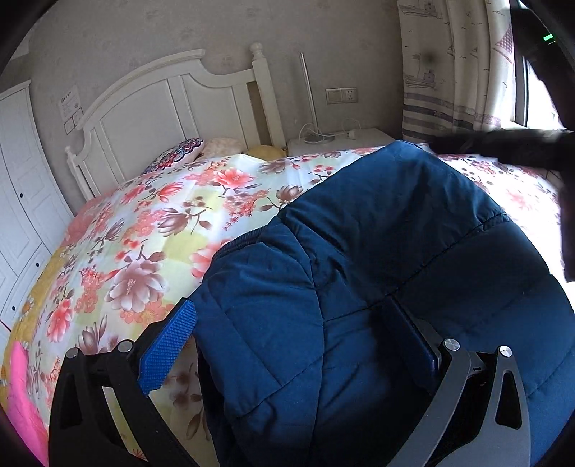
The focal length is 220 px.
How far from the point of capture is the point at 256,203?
35.4cm

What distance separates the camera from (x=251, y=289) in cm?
11.8

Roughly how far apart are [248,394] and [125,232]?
31.7cm

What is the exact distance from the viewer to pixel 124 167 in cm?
107.0

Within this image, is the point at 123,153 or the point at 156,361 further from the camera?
the point at 123,153

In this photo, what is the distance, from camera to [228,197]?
373 millimetres

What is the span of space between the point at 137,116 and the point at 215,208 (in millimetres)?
1112

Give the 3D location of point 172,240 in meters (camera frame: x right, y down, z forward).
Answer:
(-0.155, 0.004, 0.267)

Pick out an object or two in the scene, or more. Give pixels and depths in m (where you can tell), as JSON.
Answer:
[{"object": "flowered bedspread", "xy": [144, 223], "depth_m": 0.286}, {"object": "white headboard", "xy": [169, 108], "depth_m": 0.902}, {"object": "dark blue quilted jacket", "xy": [377, 259]}, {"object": "curtain", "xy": [449, 72]}, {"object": "nightstand", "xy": [341, 140], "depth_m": 0.947}]

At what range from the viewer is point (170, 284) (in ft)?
0.73

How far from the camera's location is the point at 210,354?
0.09 m

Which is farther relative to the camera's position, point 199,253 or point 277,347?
point 199,253

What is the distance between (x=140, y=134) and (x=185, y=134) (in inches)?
12.00

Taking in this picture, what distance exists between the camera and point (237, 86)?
2.871 ft

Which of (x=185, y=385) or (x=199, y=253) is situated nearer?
(x=185, y=385)

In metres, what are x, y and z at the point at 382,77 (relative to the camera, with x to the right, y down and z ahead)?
(0.500, -0.850, 0.878)

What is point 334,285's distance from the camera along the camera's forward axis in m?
0.13

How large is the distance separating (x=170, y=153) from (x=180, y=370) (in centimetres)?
92.3
